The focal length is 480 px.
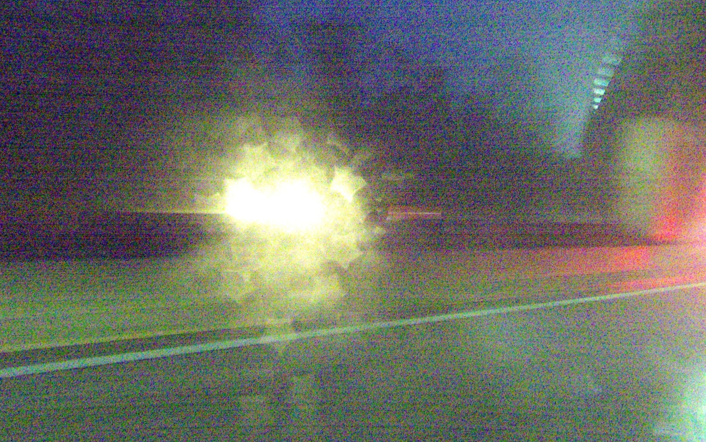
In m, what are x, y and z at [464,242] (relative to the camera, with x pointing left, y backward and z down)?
(-2.29, -10.24, 0.42)

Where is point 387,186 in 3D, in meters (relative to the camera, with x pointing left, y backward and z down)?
(-1.31, -19.28, -1.31)

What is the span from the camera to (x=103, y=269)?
18.5ft

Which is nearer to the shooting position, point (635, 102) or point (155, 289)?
point (155, 289)

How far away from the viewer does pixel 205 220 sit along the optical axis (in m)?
8.62

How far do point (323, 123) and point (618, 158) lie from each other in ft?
156

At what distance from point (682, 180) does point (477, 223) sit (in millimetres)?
8684

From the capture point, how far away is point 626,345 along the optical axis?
593 centimetres

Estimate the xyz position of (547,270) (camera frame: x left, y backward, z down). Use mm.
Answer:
(-4265, -11053, 1048)

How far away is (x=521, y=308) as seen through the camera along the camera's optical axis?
8.06 metres

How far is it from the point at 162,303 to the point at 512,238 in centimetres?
820

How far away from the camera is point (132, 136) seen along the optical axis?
39.5 meters

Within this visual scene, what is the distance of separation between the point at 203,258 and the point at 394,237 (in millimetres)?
3919

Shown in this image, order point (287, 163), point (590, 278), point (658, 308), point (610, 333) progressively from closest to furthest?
point (610, 333), point (658, 308), point (590, 278), point (287, 163)

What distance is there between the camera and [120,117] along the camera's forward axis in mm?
31611

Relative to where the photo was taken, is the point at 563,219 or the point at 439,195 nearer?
the point at 563,219

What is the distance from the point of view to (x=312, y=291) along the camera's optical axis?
7324mm

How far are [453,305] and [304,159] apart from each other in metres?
42.6

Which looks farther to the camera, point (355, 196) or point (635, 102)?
point (355, 196)

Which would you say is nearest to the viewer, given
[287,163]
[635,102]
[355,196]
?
[635,102]

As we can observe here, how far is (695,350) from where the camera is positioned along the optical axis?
592 cm

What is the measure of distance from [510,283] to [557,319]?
252cm

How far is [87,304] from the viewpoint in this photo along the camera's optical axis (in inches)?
215
